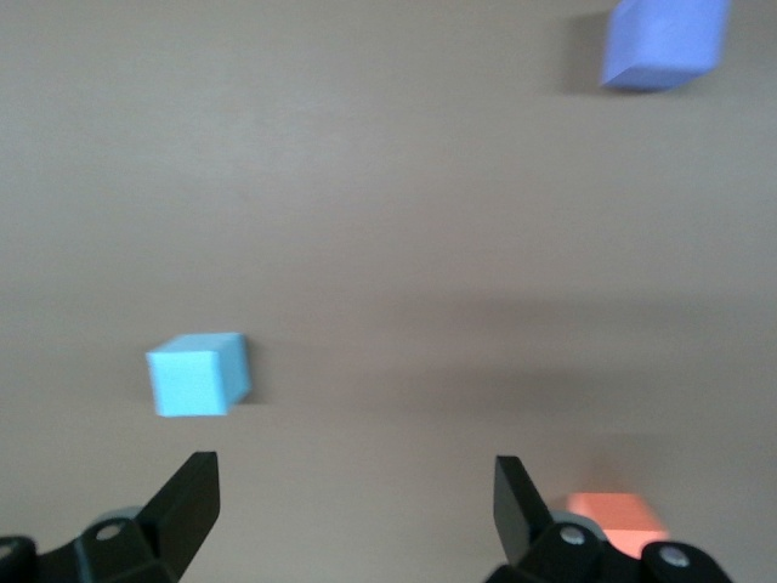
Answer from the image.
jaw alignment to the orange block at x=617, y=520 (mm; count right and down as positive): (223, 182)
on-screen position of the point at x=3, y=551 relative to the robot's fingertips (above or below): below
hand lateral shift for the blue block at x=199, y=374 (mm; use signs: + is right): -151
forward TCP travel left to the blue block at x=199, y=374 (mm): 236
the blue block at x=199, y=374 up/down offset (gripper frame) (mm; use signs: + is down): 37
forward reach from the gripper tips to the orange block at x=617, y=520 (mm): 248
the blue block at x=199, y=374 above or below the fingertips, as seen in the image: above
